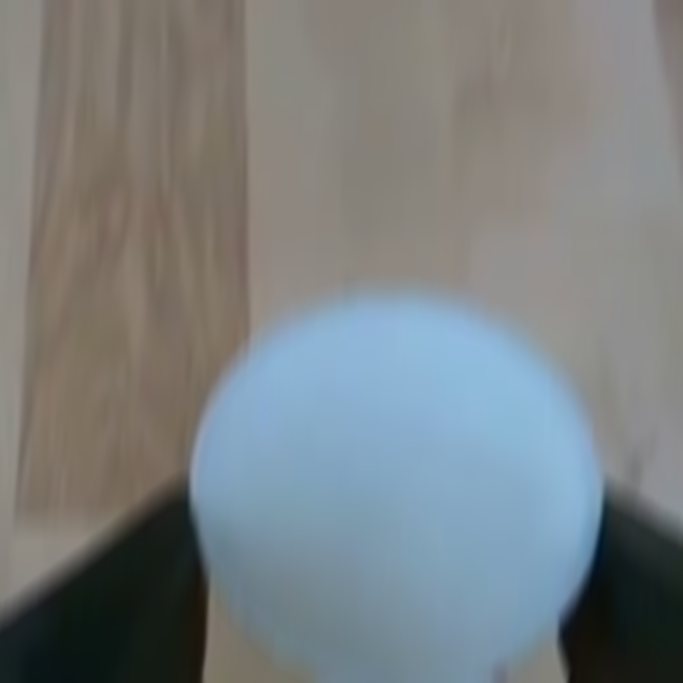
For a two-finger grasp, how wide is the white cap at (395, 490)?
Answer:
approximately 44 mm
